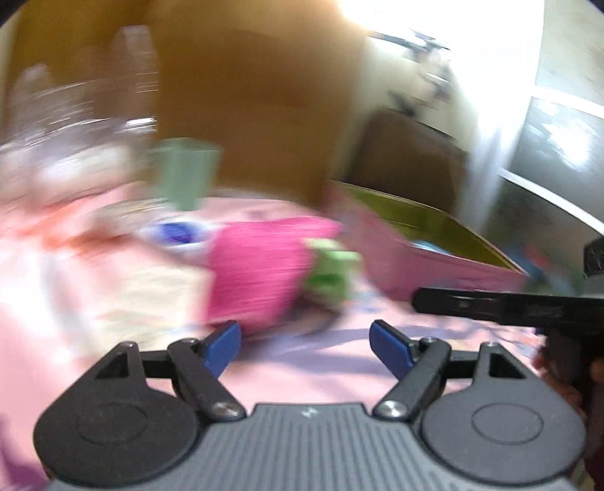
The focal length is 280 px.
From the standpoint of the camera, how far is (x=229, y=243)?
9.24 inches

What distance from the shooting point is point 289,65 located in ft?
1.340

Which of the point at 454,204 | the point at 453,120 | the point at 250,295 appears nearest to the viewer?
the point at 250,295

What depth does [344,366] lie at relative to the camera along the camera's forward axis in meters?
0.205

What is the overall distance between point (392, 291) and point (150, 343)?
0.259 metres

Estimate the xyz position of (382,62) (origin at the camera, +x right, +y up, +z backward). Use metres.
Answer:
(0.151, 0.405, -0.461)

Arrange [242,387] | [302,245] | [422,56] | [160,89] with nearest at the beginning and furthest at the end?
[242,387], [302,245], [160,89], [422,56]

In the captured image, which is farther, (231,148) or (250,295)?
(231,148)

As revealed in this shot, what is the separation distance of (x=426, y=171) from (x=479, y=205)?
23.0cm

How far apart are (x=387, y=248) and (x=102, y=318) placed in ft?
0.973

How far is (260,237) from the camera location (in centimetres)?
24.2

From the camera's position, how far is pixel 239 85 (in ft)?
1.333

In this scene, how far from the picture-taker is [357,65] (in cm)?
43.9

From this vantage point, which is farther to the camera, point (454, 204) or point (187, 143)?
point (454, 204)

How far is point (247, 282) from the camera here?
0.198 meters

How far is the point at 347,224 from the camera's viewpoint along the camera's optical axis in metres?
0.433

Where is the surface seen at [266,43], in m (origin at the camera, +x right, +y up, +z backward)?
(-0.074, 0.373, -0.375)

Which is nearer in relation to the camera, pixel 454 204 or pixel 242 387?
pixel 242 387

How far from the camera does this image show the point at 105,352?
133 millimetres

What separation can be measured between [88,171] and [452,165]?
0.770 metres

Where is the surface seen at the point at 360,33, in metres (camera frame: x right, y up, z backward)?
(0.098, 0.437, -0.407)

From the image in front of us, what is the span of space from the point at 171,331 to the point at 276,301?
0.266ft

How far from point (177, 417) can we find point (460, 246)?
0.636 m
